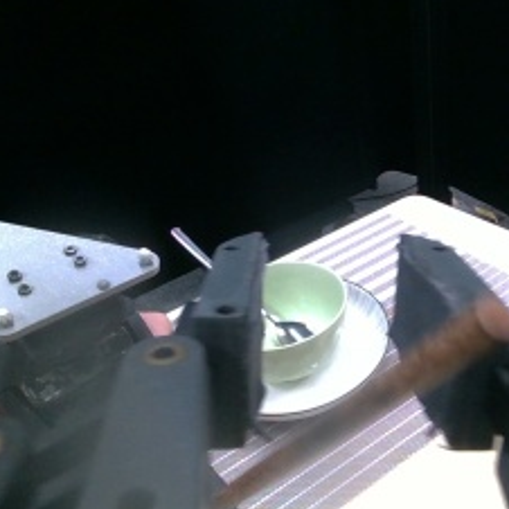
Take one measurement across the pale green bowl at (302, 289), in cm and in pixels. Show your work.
Real size ≈ 10.8 cm
Edge pixels: (302, 378), (305, 263)
Apparent size = √((305 - 302)² + (378 - 263)²) = 115 px
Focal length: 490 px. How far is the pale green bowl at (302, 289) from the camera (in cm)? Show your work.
Distance = focal length × real size / apparent size = 490 × 10.8 / 115 = 46.0 cm
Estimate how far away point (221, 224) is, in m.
1.538
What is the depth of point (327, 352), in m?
0.412
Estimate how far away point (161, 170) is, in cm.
135.5
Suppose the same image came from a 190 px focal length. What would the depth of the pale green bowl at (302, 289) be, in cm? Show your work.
Distance = focal length × real size / apparent size = 190 × 10.8 / 115 = 17.8 cm
